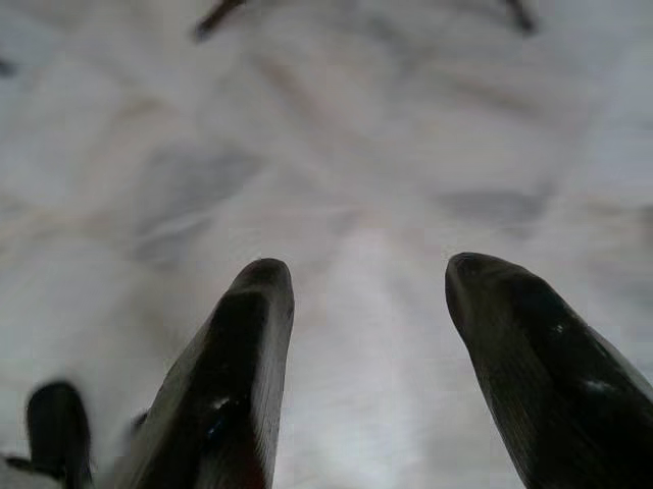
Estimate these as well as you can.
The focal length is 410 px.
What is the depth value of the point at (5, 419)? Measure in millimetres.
591
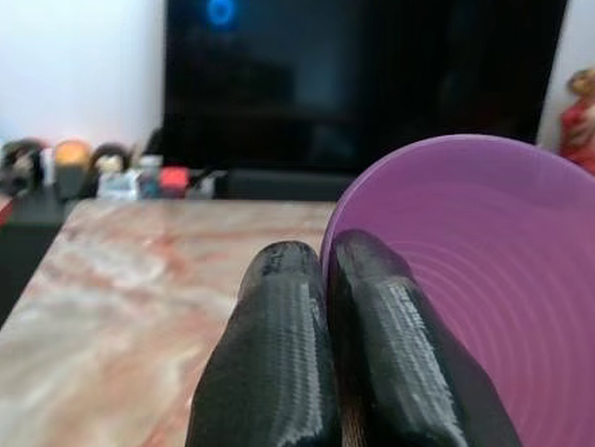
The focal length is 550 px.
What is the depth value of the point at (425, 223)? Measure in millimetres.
132
